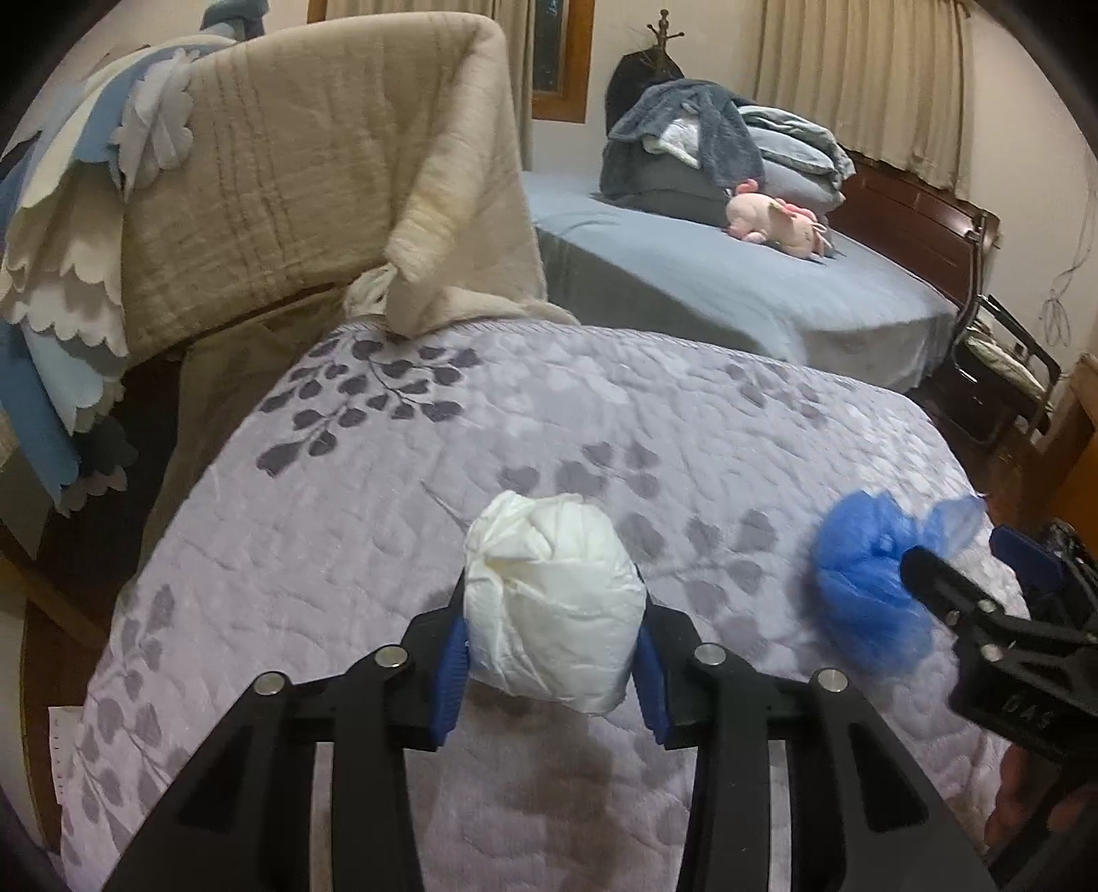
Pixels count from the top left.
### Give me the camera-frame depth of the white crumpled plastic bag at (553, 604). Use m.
0.091 m.

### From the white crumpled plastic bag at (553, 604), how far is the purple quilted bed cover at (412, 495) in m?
0.125 m.

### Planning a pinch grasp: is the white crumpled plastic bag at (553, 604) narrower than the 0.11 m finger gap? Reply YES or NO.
YES.

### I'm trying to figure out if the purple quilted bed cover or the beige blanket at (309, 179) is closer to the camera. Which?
The purple quilted bed cover.

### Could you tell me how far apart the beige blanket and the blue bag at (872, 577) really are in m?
0.459 m.

